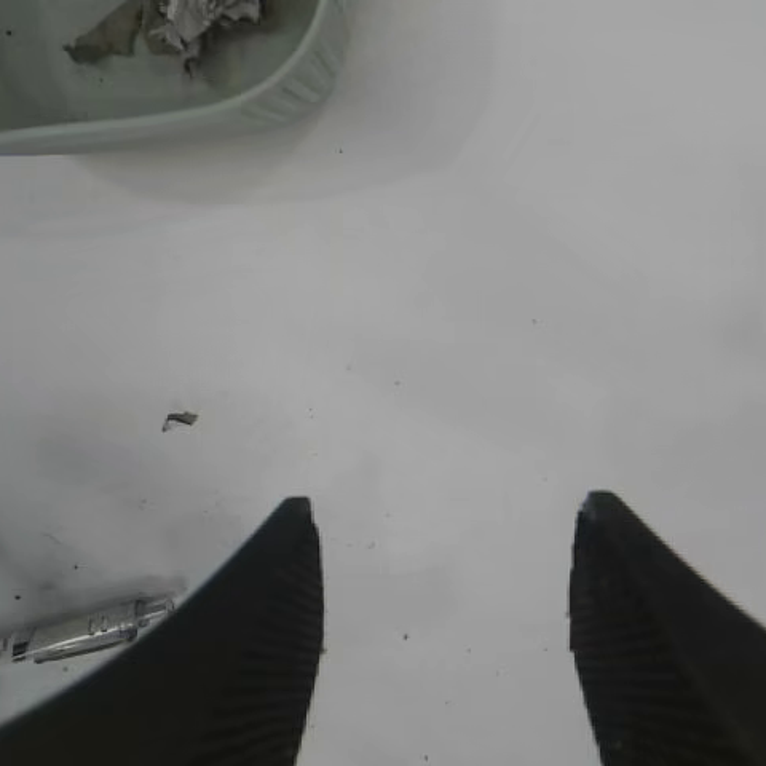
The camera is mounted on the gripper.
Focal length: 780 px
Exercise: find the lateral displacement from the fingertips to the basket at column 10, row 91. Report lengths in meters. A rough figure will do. Estimate: 0.15 m to the left.
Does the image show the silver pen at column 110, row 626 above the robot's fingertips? Nope.
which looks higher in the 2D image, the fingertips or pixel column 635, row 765 In the 2D image, the fingertips appear higher than pixel column 635, row 765.
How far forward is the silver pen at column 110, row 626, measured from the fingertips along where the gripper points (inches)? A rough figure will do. Close to 5 in.
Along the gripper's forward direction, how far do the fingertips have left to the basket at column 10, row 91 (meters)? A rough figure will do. That'd be 0.20 m.
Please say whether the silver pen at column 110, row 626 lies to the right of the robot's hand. nope
